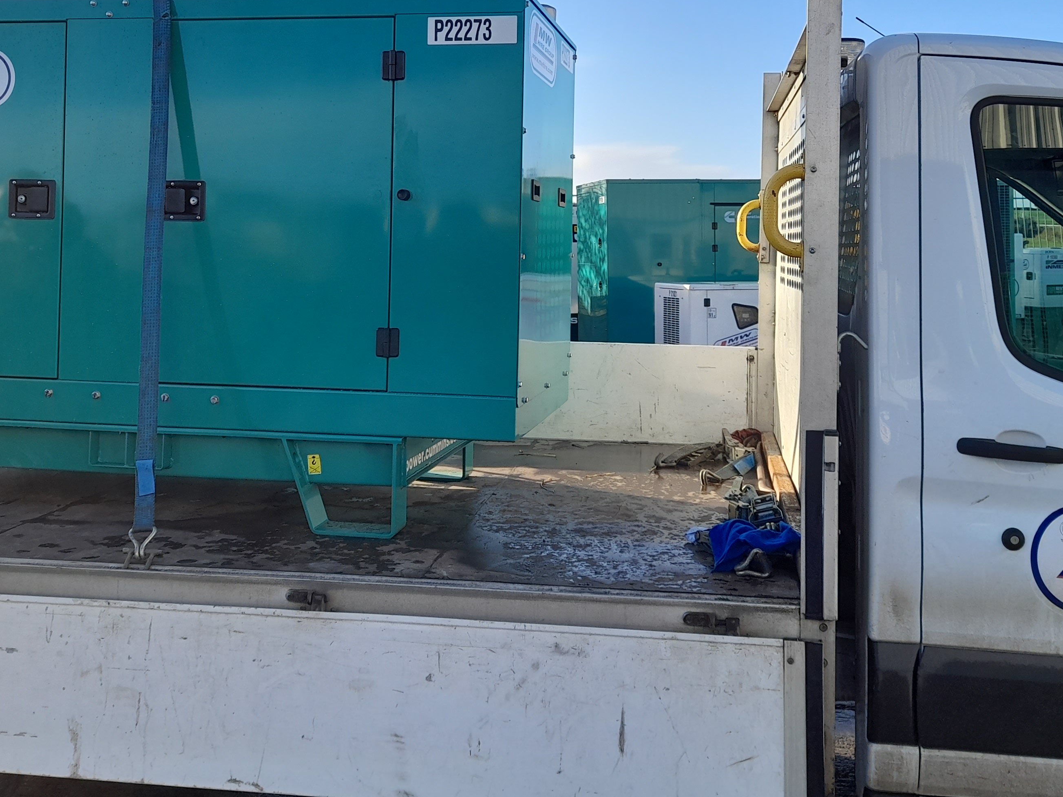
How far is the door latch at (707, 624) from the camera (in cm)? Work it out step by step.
Edges: (682, 616), (739, 628)
Actual size ≈ 12.7 cm
Size in the image = √((739 − 682)² + (628 − 616)²) = 58 px
Focal length ≈ 1180 px
Depth = focal length × actual size ÷ size in the image = 1180 × 12.7 ÷ 58 = 258.4 cm
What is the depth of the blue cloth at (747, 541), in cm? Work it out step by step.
Edges: (711, 548), (800, 537)
Actual size ≈ 22.1 cm
Size in the image = √((800 − 711)² + (548 − 537)²) = 90 px
Depth = focal length × actual size ÷ size in the image = 1180 × 22.1 ÷ 90 = 289.8 cm
